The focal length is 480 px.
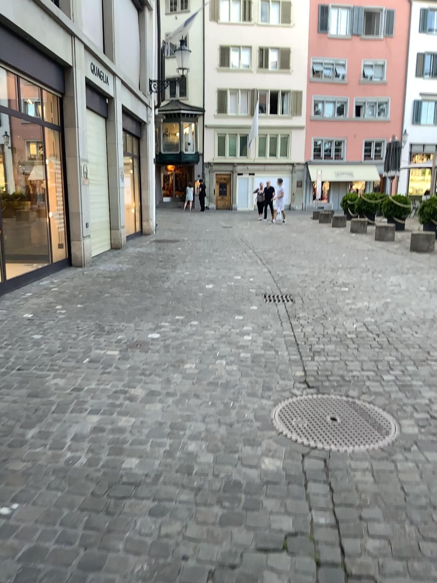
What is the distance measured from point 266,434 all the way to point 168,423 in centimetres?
55

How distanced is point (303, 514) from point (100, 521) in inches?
31.9

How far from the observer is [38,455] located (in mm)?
2354

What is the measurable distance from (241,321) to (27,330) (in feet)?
6.65

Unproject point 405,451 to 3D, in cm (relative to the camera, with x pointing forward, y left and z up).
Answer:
(248, -96, -85)

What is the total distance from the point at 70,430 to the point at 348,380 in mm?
1904

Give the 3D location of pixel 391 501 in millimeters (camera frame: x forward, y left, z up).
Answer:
(2059, -739, -917)

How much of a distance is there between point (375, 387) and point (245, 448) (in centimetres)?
125

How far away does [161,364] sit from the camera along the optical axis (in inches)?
144

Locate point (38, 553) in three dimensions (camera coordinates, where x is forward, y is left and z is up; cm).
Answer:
(172, 64, -95)

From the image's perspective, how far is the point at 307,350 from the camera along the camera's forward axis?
4.08m

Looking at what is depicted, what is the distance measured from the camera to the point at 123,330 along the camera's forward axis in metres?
4.45

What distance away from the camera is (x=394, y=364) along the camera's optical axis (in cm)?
372

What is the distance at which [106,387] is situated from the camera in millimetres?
3199

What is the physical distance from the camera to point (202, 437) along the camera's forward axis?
2.58m

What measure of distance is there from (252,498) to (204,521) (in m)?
0.25

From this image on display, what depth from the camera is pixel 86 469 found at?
2.25 metres

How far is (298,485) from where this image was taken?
218cm
